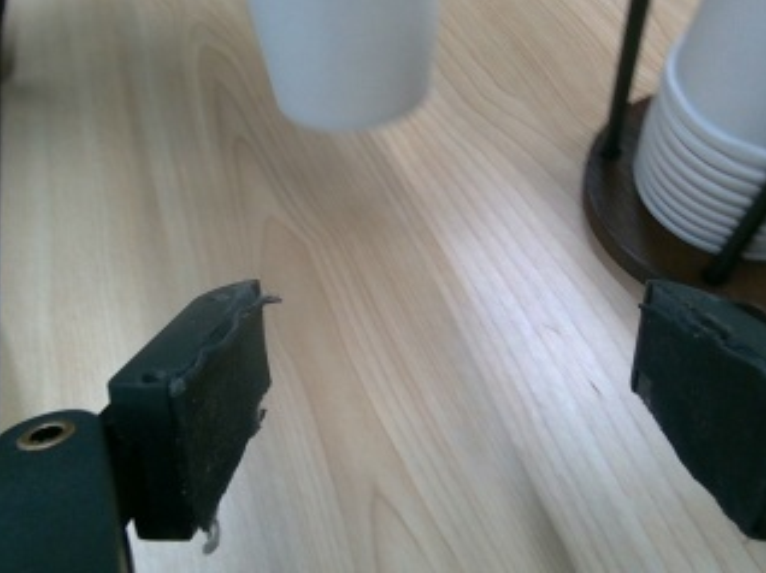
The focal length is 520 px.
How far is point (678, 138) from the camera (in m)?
0.161
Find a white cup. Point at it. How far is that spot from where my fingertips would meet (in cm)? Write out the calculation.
Where the fingertips would meet: at (449, 324), depth ≈ 11.2 cm
White cup: at (348, 44), depth ≈ 14.6 cm
Forward = object depth - fingertip depth = 14.6 - 11.2 = 3.4 cm
Right of the fingertips ≈ -2.6 cm
Down from the fingertips ≈ -7.6 cm
Distance = √(forward² + right² + down²) = √(3.4² + (-2.6)² + (-7.6)²) = 8.7 cm
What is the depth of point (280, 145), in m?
0.254
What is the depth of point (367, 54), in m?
0.149
